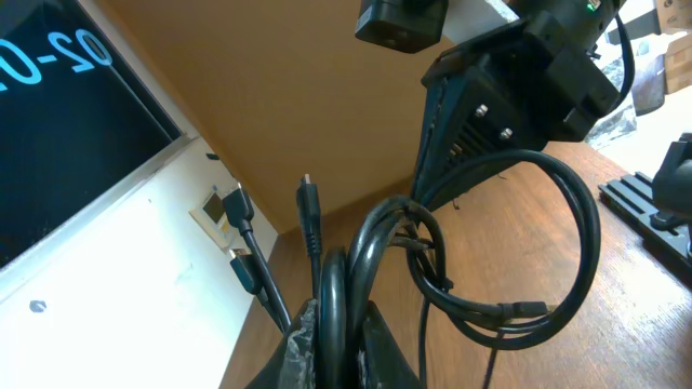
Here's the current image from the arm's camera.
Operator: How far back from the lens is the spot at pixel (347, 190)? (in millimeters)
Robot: Roughly 1009 mm from the viewpoint.
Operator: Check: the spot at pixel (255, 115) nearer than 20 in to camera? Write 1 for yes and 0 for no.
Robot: 0
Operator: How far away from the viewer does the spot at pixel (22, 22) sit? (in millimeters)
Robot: That's 679 mm.
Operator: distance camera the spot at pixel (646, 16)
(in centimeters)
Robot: 197.0 cm from the camera.
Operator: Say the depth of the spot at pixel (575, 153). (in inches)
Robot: The depth is 26.6 in.
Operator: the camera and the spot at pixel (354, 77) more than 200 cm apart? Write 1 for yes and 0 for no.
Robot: 0
